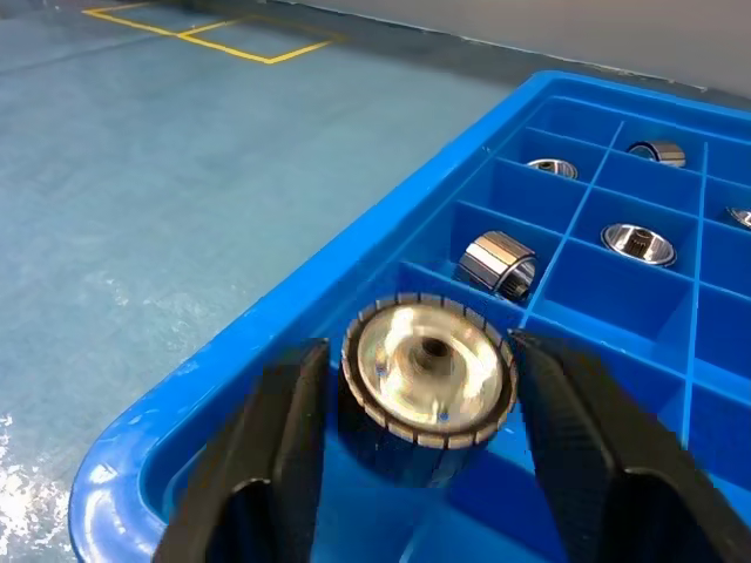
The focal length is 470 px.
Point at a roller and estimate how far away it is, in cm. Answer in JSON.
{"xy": [428, 380], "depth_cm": 9.7}
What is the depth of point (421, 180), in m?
0.185
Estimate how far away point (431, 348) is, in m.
0.102
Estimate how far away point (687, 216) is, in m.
0.206
